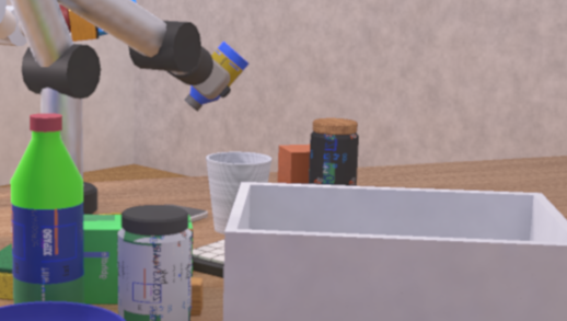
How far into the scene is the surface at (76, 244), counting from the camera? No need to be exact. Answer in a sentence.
The camera is 972 millimetres from the surface at (76, 244).

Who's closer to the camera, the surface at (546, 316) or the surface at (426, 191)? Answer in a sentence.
It's the surface at (546, 316).

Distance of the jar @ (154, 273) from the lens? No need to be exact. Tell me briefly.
Somewhere near 938 millimetres.

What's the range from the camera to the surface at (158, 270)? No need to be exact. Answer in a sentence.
It's roughly 938 millimetres from the lens.

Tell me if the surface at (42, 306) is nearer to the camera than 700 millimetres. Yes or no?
no

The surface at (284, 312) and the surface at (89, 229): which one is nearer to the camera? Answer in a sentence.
The surface at (284, 312) is closer.

